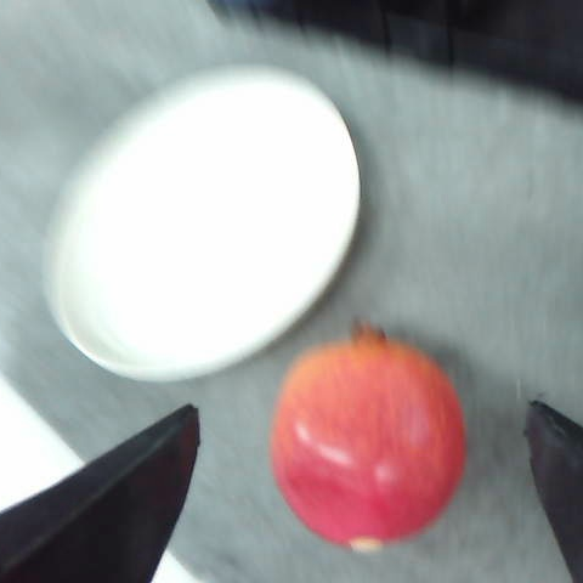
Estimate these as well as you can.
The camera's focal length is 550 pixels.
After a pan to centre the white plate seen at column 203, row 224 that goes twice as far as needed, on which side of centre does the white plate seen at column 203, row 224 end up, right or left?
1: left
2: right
2
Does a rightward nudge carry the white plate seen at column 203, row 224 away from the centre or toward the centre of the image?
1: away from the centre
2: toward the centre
2
